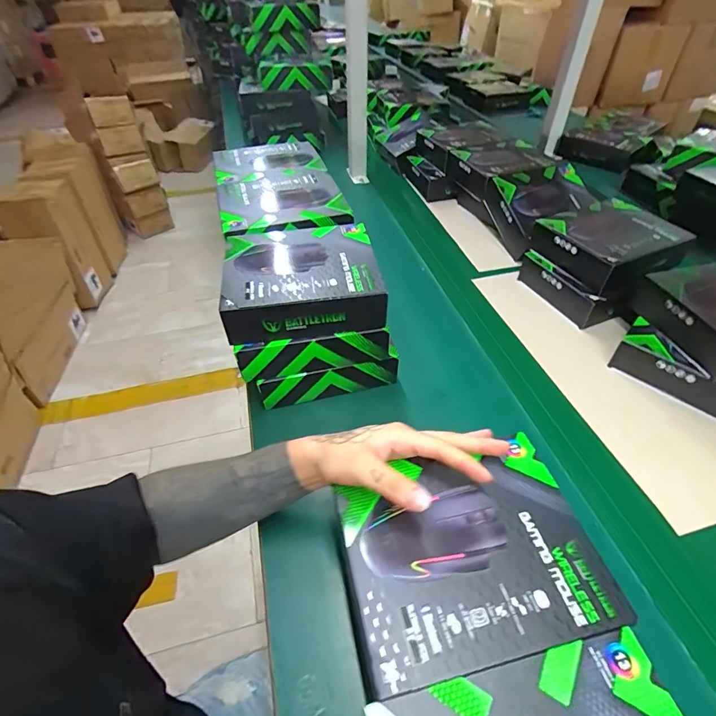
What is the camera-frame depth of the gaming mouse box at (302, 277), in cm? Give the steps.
Edge pixels: (219, 300), (385, 284)
True size across the line of sight ~ 20.6 cm
Size in the image = sqrt((385 - 219)**2 + (300 - 284)**2) = 167 px
Focal length ~ 410 px
Distance = focal length * true size / size in the image = 410 * 20.6 / 167 = 50.6 cm
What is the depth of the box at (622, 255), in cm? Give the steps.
Edge pixels: (530, 244), (694, 236)
True size across the line of sight ~ 27.0 cm
Size in the image = sqrt((694 - 530)**2 + (244 - 236)**2) = 164 px
Distance = focal length * true size / size in the image = 410 * 27.0 / 164 = 67.5 cm
